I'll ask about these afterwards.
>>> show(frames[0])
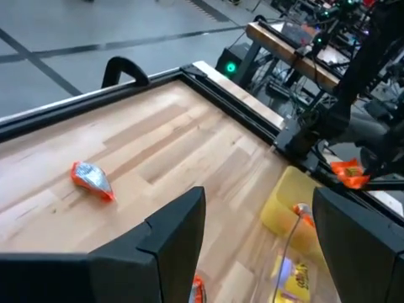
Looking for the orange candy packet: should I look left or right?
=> left
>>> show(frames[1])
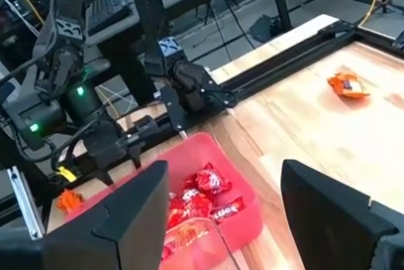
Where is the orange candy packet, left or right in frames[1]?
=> right
